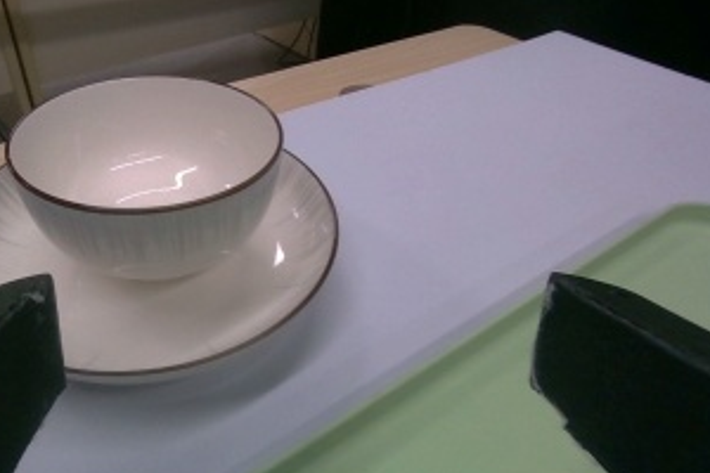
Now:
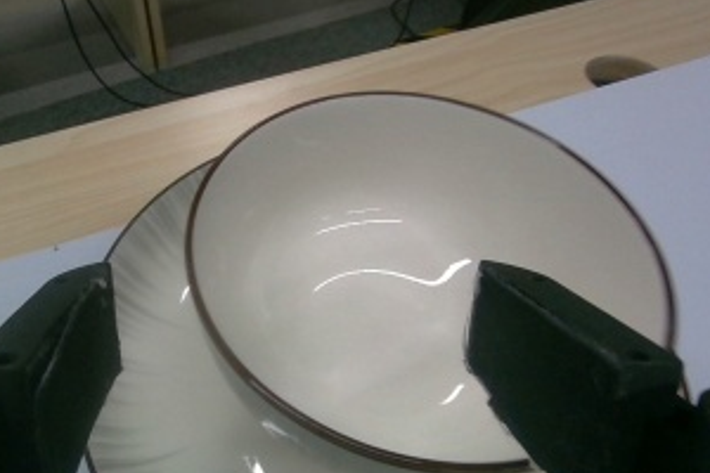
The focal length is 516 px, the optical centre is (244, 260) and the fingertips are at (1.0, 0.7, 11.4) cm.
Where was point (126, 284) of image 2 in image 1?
out of view
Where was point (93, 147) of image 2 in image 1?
out of view
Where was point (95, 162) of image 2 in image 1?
out of view
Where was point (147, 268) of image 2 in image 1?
out of view
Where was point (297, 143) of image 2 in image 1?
[83, 111]
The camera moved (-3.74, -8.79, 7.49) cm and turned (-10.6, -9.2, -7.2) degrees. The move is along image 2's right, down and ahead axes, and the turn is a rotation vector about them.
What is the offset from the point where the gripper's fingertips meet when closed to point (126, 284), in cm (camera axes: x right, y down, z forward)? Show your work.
Same point in image 1: out of view, so can't triangulate
Depth: about 17.8 cm
Right of the camera = (x - centre x) * depth / focal length = (126 - 244) * 17.8 / 516 = -4.1 cm
Down from the camera = (y - centre y) * depth / focal length = (284 - 260) * 17.8 / 516 = 0.8 cm
From the fingertips = (right, down, depth) - fingertips = (-4.1, 0.8, 17.8) - (1.0, 0.7, 11.4) = (-5.1, 0.1, 6.4) cm
Would the fingertips close on that exact spot? no
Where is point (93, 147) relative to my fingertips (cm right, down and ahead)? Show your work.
Same point in image 1: out of view, so can't triangulate
Depth: about 28.7 cm
Right of the camera = (x - centre x) * depth / focal length = (93 - 244) * 28.7 / 516 = -8.4 cm
Down from the camera = (y - centre y) * depth / focal length = (147 - 260) * 28.7 / 516 = -6.3 cm
From the fingertips = (right, down, depth) - fingertips = (-8.4, -6.3, 28.7) - (1.0, 0.7, 11.4) = (-9.4, -7.0, 17.3) cm
Would the fingertips close on that exact spot? no
